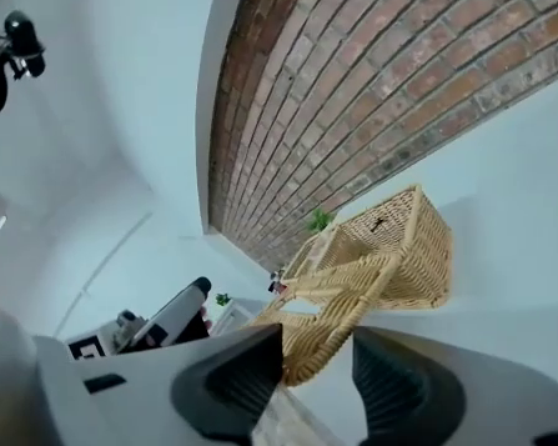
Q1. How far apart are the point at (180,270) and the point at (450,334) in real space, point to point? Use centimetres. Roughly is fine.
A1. 233 centimetres

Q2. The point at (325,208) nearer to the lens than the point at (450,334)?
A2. no

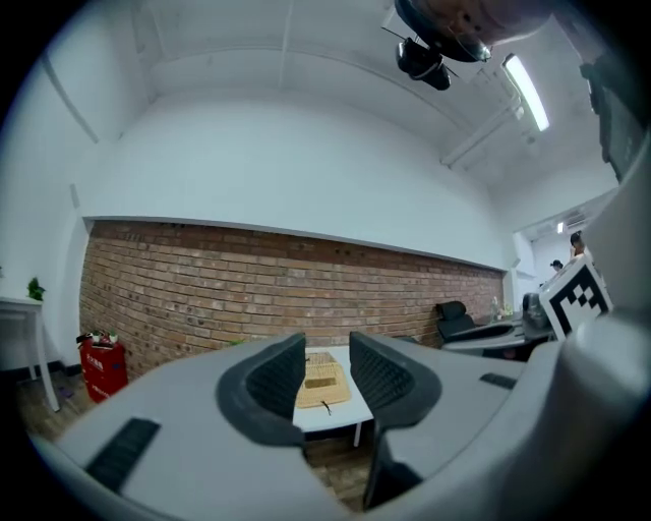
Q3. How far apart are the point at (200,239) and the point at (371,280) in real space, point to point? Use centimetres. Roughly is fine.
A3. 117 centimetres

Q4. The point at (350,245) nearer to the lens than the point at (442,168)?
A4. yes

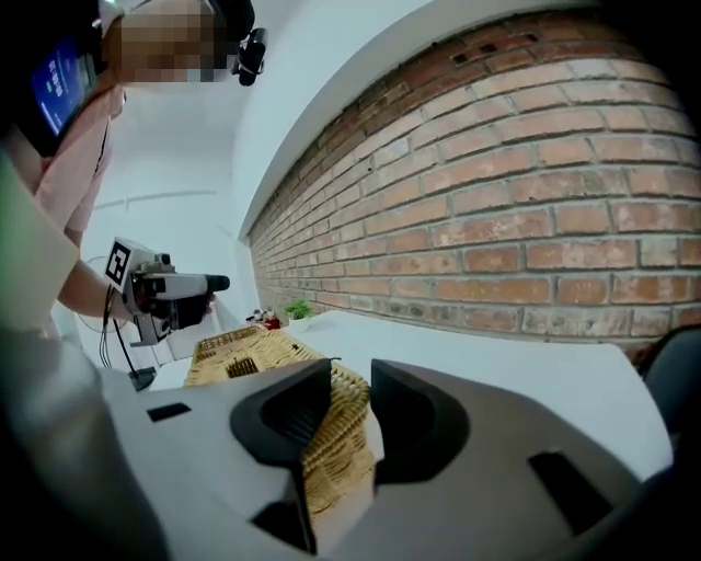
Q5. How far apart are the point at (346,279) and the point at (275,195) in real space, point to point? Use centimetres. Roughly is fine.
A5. 82 centimetres

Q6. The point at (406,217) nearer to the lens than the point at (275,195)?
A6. yes

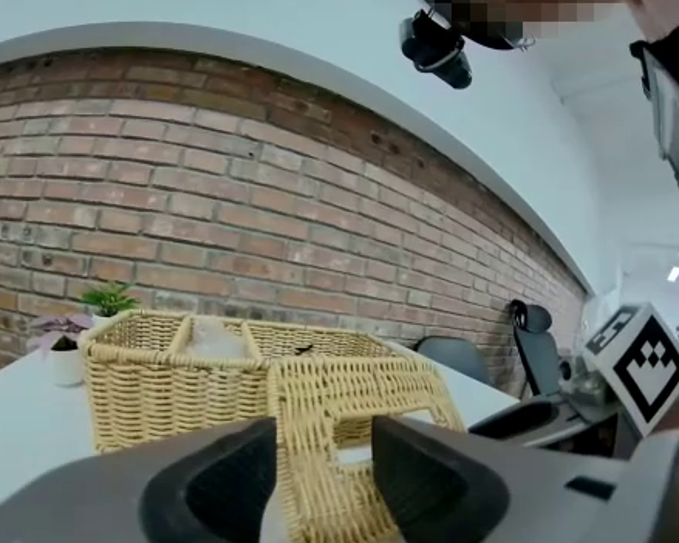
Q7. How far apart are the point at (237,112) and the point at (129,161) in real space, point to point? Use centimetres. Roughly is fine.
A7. 29 centimetres

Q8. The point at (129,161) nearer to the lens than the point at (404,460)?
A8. no

